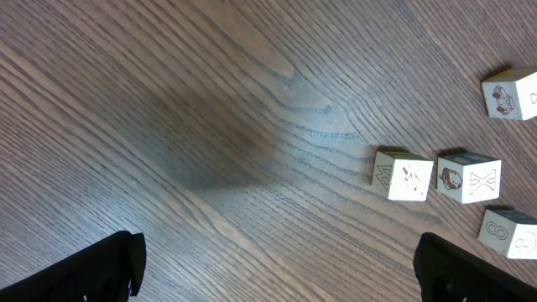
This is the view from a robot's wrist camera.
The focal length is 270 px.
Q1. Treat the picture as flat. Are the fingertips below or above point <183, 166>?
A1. below

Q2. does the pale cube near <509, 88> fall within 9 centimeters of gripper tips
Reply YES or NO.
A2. NO

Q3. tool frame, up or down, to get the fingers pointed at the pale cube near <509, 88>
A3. up

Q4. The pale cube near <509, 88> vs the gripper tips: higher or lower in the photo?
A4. higher

